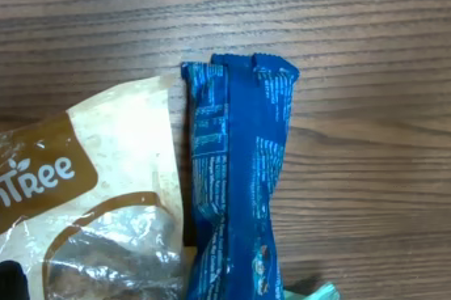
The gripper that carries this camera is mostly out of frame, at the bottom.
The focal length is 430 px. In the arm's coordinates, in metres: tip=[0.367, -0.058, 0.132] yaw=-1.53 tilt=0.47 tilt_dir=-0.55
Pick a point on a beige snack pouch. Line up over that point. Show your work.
Beige snack pouch: pixel (50, 195)
Where the gripper would land: (177, 189)
Error right in the picture ≈ -0.055 m
Error up in the picture ≈ 0.002 m
Picture right, in the arm's axes = (cos(yaw), sin(yaw)) = (cos(-1.53), sin(-1.53)) = (0.041, -0.999)
Picture up, in the arm's axes = (-sin(yaw), cos(yaw)) = (0.999, 0.041)
Move = error right × picture right + error up × picture up = -0.055 × (0.041, -0.999) + 0.002 × (0.999, 0.041) = (0.000, 0.055) m
Target = tip + move = (0.367, -0.058) + (0.000, 0.055) = (0.367, -0.003) m
Distance to move = √(0.000² + 0.055²) = 0.055 m
Lined up before moving (within 0.02 m)? 0.055 ≥ 0.02, so no
